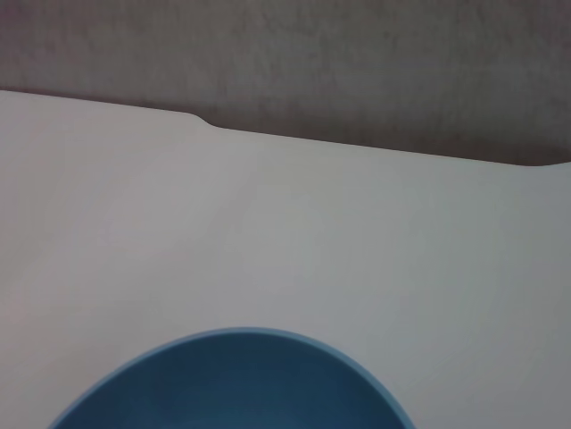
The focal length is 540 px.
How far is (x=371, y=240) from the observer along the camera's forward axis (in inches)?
16.15

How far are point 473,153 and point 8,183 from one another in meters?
0.446

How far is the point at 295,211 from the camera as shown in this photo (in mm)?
450

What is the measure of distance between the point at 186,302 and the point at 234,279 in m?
0.037

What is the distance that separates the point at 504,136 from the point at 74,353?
15.72 inches

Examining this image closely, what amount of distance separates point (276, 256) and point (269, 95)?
9.26 inches

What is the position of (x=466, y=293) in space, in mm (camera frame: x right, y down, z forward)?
(115, 51, 358)

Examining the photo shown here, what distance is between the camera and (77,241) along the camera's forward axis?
43.8 centimetres

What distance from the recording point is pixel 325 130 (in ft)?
1.878

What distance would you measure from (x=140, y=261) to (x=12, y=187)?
0.638ft

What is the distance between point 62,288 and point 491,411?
11.56 inches

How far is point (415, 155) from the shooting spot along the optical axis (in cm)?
50.5

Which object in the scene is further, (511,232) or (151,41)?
(151,41)

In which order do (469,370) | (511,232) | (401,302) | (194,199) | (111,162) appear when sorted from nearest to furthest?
(469,370)
(401,302)
(511,232)
(194,199)
(111,162)

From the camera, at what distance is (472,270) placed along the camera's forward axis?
376 mm

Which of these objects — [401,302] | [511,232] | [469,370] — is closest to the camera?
[469,370]

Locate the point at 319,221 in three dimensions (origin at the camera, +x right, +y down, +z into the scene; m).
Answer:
(0.023, 0.004, 0.436)

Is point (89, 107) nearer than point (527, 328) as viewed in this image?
No

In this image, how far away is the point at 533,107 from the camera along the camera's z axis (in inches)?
18.71

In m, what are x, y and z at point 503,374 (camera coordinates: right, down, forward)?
(0.119, 0.088, 0.305)

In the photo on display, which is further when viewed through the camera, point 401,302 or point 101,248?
point 101,248

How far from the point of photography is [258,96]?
1.916 ft

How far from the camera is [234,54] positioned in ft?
1.858
